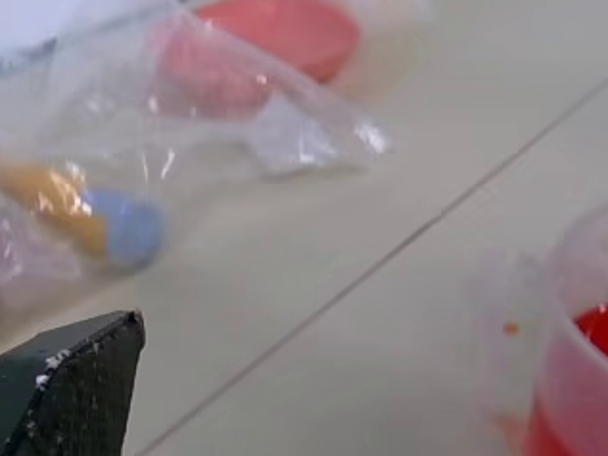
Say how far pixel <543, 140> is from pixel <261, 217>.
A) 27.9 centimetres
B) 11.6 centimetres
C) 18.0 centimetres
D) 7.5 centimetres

C) 18.0 centimetres

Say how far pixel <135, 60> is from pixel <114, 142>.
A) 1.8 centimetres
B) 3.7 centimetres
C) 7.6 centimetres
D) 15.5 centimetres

C) 7.6 centimetres

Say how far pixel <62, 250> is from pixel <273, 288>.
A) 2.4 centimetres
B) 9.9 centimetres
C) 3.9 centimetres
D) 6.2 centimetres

B) 9.9 centimetres

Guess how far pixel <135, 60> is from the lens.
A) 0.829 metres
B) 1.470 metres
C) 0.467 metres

C) 0.467 metres

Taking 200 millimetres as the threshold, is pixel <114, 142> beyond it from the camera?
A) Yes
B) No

A) Yes

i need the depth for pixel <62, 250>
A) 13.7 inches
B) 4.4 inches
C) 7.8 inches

A) 13.7 inches

